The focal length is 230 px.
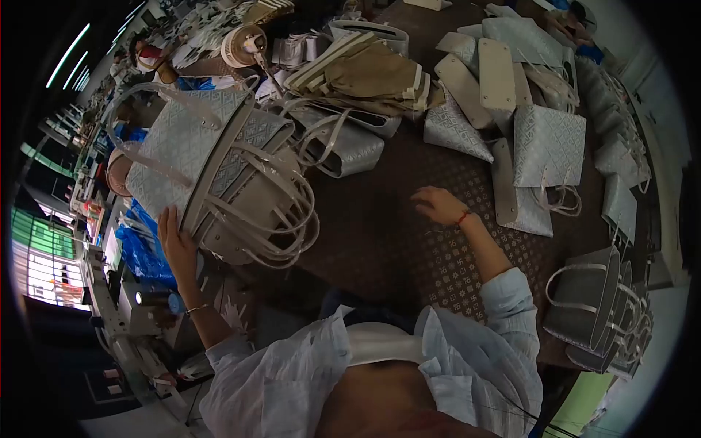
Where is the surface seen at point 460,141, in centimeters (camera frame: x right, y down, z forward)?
(34.3, -25.5, 65.5)

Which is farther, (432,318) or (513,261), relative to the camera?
(513,261)

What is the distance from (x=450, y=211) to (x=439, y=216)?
2.5 cm

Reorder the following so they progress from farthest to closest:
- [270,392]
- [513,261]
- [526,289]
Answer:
[513,261], [526,289], [270,392]

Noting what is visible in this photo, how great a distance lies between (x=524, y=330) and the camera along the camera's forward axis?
9.59 inches

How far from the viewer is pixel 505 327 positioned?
26.1 centimetres

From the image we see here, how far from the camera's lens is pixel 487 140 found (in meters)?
0.694

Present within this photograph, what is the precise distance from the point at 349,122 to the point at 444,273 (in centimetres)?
57.4

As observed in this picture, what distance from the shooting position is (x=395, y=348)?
259 mm

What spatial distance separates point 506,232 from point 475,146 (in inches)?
12.87

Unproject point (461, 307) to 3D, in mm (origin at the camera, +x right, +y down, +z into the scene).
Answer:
(346, 293, 637)

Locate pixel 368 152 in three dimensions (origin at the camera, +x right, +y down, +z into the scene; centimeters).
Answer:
(3.6, -19.2, 63.6)

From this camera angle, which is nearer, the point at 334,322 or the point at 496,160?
the point at 334,322

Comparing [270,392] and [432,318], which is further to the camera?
[432,318]

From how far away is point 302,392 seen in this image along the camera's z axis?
169 mm

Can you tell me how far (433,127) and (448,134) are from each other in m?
0.055

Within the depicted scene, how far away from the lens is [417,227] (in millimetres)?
712

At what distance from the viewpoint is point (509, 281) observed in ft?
1.009

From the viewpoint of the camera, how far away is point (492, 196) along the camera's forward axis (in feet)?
2.320

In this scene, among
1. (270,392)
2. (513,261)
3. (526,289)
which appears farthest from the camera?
(513,261)

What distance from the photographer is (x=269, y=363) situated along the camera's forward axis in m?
0.243

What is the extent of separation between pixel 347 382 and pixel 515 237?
764mm

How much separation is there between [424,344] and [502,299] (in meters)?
0.168
